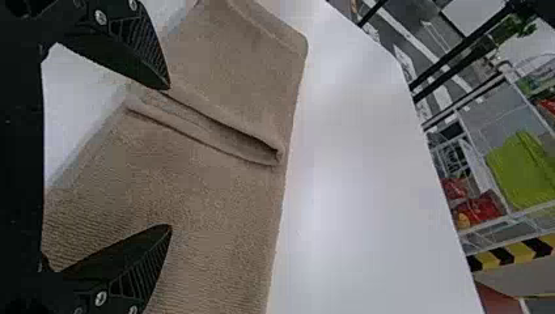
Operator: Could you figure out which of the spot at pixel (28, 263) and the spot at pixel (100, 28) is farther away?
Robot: The spot at pixel (100, 28) is deeper.
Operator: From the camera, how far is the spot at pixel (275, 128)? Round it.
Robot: Roughly 31 cm.
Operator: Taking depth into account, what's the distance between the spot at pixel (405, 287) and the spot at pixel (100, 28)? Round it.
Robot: My estimate is 37 cm.
